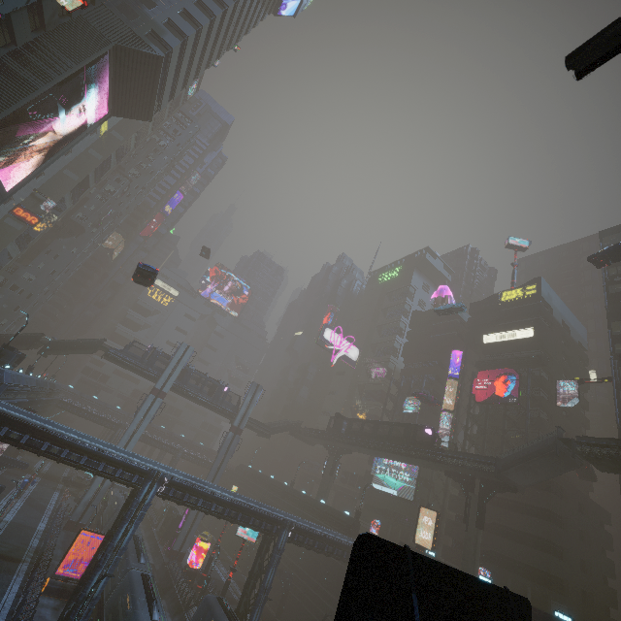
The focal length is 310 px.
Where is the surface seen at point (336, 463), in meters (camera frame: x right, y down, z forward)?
(4.47, 26.56, 53.97)

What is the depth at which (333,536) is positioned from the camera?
32.1 meters

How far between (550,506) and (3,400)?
181 feet

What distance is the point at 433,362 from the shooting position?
6041 cm

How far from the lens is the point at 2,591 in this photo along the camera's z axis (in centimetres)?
2444

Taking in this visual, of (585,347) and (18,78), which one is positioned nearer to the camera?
(18,78)

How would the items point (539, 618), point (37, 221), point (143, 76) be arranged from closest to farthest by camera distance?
point (539, 618)
point (143, 76)
point (37, 221)

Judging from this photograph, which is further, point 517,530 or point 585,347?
point 585,347

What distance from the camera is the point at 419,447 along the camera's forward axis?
39.3 metres

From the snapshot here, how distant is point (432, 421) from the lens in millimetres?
54250

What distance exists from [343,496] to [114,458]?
52112mm

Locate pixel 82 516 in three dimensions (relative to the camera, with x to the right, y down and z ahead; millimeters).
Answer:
(-29267, 26521, 39938)

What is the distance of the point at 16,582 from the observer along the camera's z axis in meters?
26.0

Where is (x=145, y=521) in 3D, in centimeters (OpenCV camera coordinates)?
(-3019, 3851, 5666)

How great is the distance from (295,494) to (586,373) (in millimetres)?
53306

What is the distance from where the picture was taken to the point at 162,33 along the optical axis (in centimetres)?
3194

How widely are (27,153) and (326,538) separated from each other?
49.1 m

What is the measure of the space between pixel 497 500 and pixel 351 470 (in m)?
31.5

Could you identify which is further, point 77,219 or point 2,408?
point 77,219

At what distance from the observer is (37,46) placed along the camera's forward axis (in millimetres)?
25328

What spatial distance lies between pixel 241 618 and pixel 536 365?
4644 cm

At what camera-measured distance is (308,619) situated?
37281 millimetres

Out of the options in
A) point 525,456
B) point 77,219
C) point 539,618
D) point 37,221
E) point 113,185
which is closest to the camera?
point 539,618
